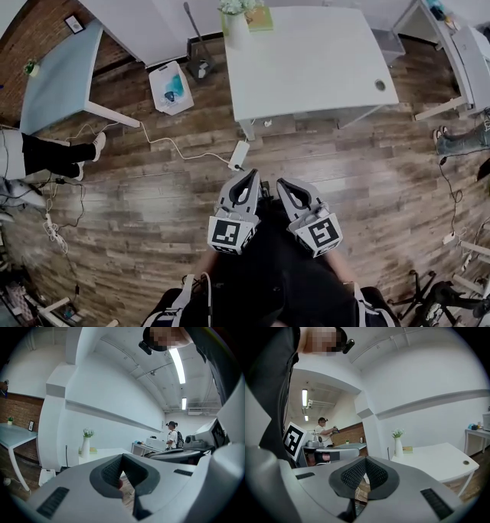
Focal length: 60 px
- the spot at 347,422 distance from the vase at 398,446: 1901 millimeters
- depth at the spot at 347,433: 2366 millimeters
- the spot at 415,423 / the spot at 372,398 distance: 1090 millimeters
- the vase at 398,446 camera distance: 592 millimeters
- nearer to lens (the spot at 415,423 / the spot at 372,398): the spot at 415,423
- depth of the spot at 391,409: 1193 millimeters
- the spot at 347,422 camera depth: 2099 millimeters
